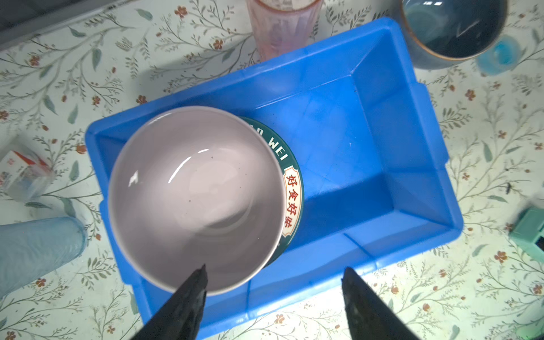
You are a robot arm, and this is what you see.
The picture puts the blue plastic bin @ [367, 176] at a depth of 30.0 cm.
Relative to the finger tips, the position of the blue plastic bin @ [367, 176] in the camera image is higher.
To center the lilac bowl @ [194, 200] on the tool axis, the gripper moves 8.9 cm to the left and 4.1 cm down.
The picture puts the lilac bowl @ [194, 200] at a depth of 22.3 cm.
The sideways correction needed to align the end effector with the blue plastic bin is 15.3 cm to the right.
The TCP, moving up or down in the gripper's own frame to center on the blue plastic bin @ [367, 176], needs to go 5.5 cm down.
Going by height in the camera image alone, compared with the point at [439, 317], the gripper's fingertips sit higher.
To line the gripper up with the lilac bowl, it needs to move 8.9 cm to the left.
